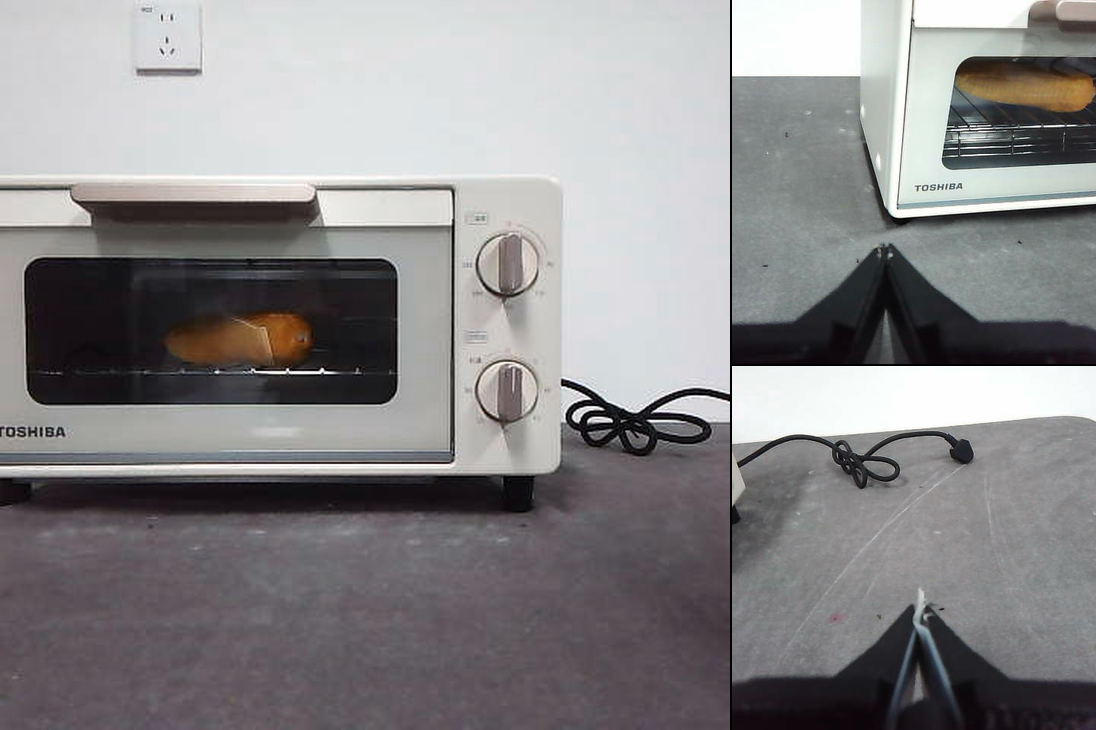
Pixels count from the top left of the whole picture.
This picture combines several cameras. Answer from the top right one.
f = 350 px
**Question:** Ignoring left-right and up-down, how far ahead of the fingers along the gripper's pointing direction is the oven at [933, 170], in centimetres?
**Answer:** around 15.7 cm

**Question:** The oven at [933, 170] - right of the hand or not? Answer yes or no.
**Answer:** yes

